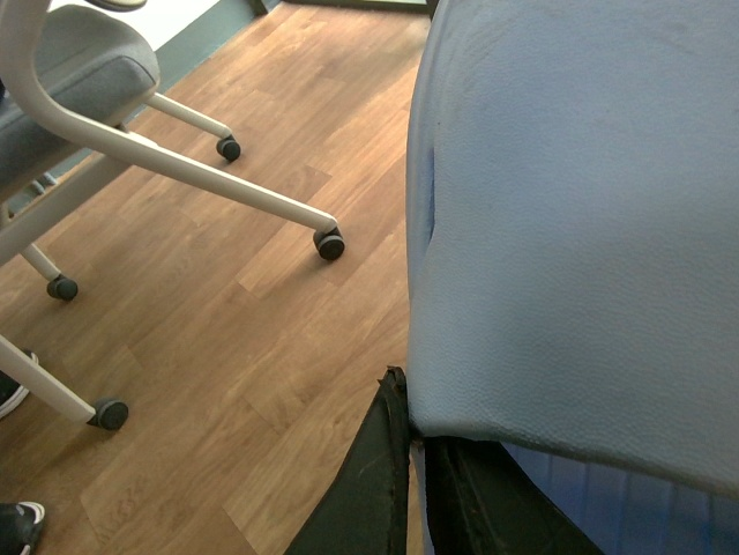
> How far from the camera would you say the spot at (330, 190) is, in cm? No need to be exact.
91cm.
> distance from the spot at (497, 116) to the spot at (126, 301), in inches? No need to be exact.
40in.
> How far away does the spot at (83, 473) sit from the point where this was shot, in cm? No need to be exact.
74cm.
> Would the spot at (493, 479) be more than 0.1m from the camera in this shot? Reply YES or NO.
NO.
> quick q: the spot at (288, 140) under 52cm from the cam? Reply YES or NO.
NO.
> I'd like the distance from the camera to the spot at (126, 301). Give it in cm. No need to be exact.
95cm.
